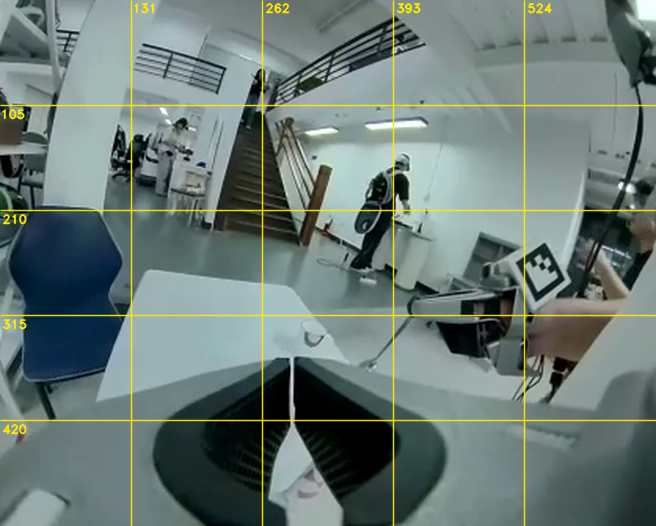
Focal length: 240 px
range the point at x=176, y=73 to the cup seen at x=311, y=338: 7.15 meters.
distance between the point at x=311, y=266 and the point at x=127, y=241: 2.06 meters.
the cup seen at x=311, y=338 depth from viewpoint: 0.64 meters.
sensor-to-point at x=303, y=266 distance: 2.81 meters.
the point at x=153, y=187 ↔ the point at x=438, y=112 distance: 5.76 meters.
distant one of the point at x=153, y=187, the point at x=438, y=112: The point at x=153, y=187.
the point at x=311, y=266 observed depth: 2.90 meters.
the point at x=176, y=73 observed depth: 4.17 meters.
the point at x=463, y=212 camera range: 2.99 meters.
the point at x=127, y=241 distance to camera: 1.84 meters.
